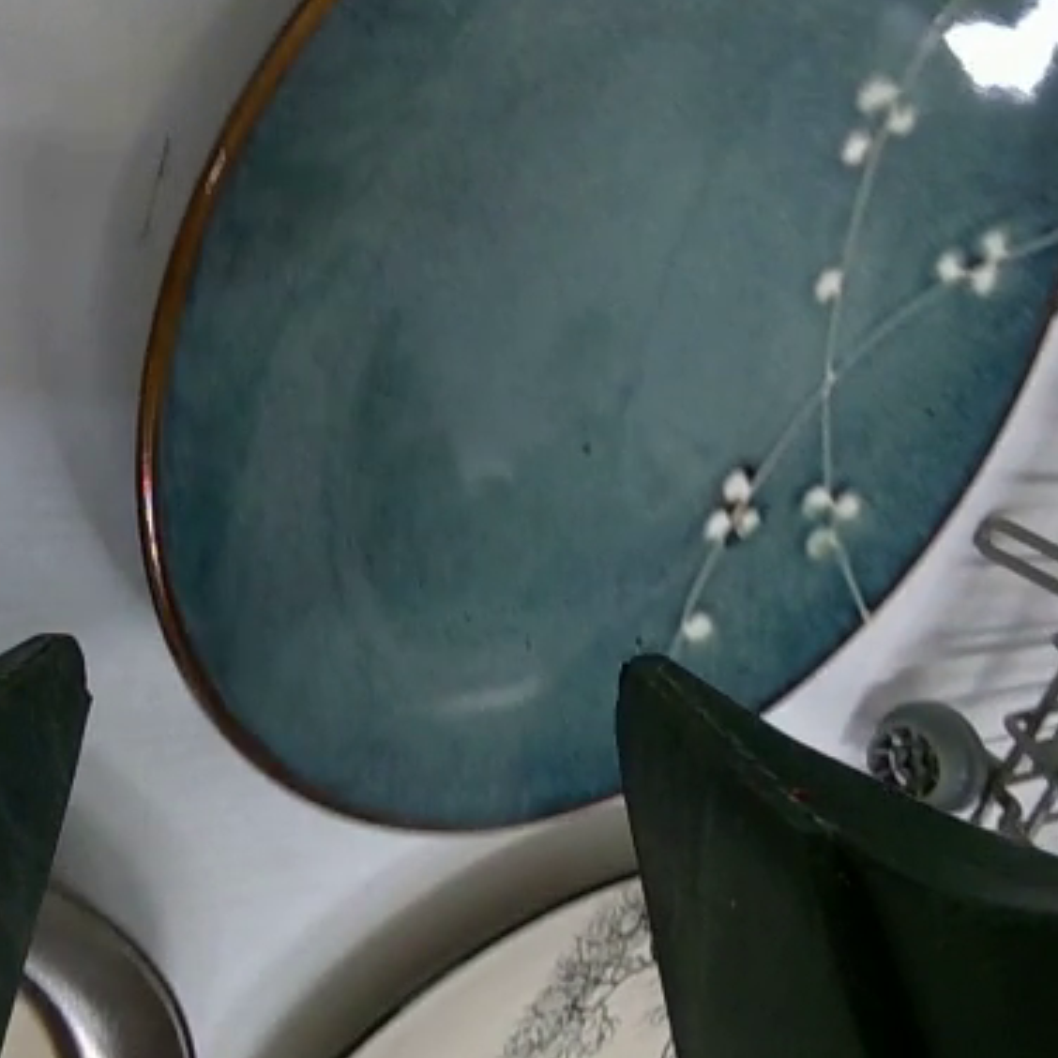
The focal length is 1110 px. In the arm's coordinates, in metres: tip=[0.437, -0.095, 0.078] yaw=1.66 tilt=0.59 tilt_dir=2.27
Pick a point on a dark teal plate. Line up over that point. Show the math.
Dark teal plate: at (609, 294)
Where the gripper would land: (231, 524)
Error right in the image ≈ 0.083 m
Error up in the image ≈ 0.022 m
Image right, in the arm's axes = (cos(yaw), sin(yaw)) = (cos(1.66), sin(1.66)) = (-0.089, 0.996)
Image up, in the arm's axes = (-sin(yaw), cos(yaw)) = (-0.996, -0.089)
Move = error right × image right + error up × image up = 0.083 × (-0.089, 0.996) + 0.022 × (-0.996, -0.089) = (-0.029, 0.081) m
Goal = tip + move = (0.437, -0.095) + (-0.029, 0.081) = (0.408, -0.014) m
Length of the move = √((-0.029)² + 0.081²) = 0.086 m
Lined up already (within 0.02 m)? 0.086 ≥ 0.02, so no
